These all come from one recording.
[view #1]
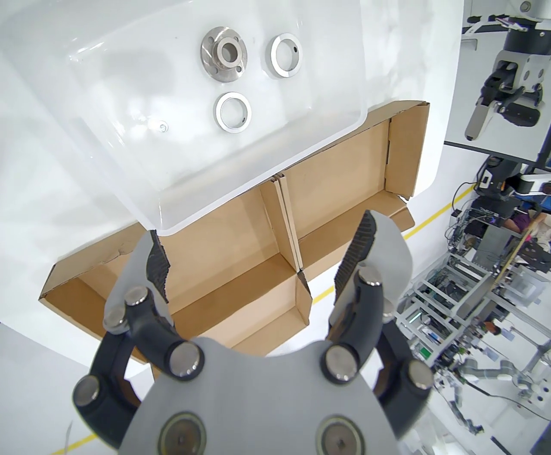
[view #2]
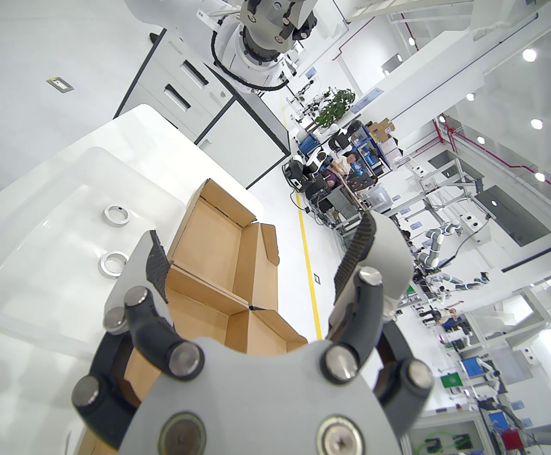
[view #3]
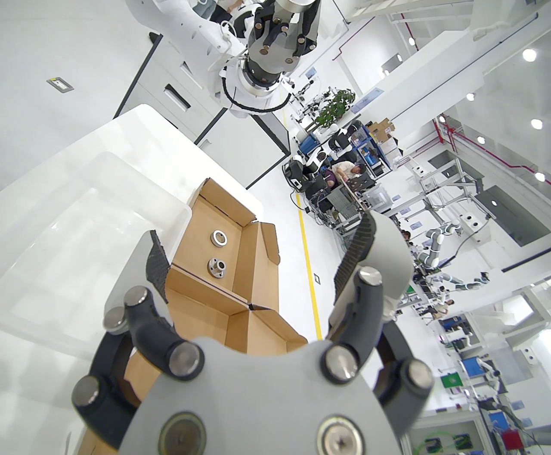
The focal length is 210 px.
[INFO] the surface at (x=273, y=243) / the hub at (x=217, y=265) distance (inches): 11.3
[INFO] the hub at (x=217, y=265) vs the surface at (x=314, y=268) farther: surface at (x=314, y=268)
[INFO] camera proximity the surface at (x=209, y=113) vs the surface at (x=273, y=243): surface at (x=273, y=243)
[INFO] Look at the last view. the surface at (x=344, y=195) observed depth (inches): 167.4
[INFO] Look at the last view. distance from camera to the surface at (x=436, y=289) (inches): 156.1
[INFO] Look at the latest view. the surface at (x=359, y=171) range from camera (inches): 175.0
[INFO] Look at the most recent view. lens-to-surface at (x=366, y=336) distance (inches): 2.5
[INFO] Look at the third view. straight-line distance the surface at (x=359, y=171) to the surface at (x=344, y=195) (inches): 28.0
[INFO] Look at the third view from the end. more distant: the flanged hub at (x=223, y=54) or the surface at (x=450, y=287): surface at (x=450, y=287)
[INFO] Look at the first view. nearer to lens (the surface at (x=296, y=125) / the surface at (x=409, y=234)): surface at (x=296, y=125)
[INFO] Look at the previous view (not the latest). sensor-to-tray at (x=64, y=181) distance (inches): 14.4
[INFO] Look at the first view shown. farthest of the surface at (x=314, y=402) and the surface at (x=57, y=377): surface at (x=57, y=377)
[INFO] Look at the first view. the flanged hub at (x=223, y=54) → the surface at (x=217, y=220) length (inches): 8.8
